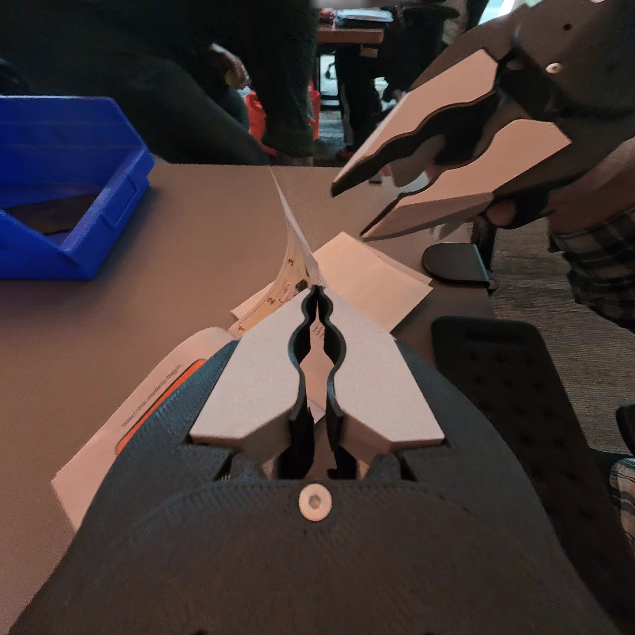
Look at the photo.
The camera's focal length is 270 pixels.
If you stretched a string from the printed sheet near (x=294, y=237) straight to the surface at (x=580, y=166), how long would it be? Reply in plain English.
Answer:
From the printed sheet near (x=294, y=237) to the surface at (x=580, y=166) it is 14.1 cm.
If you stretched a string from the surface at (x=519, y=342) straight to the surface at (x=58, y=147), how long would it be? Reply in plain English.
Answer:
From the surface at (x=519, y=342) to the surface at (x=58, y=147) it is 59.9 cm.
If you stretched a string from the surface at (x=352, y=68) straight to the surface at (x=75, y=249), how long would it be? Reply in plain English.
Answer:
From the surface at (x=352, y=68) to the surface at (x=75, y=249) it is 162.2 cm.
